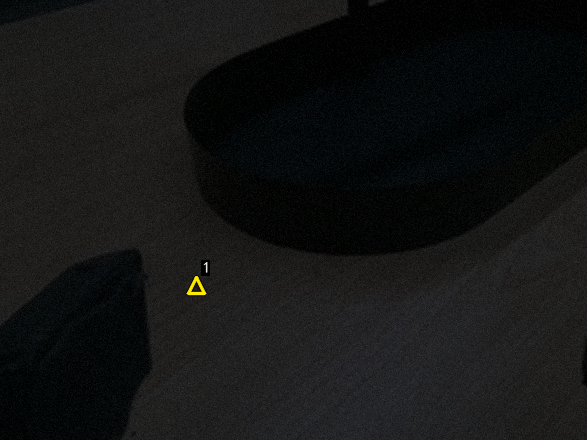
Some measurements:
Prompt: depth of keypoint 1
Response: 8.3 inches

